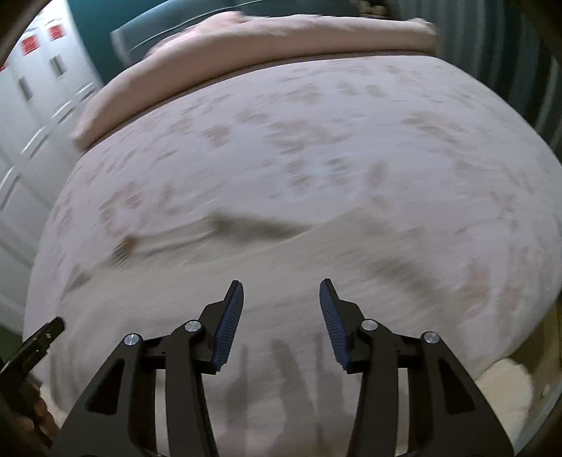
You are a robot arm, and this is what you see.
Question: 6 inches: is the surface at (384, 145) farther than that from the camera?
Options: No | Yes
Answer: Yes

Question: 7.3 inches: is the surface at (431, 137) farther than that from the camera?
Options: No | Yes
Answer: Yes

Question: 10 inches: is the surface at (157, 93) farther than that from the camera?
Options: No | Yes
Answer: Yes

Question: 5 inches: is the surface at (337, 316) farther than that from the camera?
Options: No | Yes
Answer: No

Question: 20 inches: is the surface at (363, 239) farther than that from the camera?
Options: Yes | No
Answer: No

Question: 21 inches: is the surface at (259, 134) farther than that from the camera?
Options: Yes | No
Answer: No

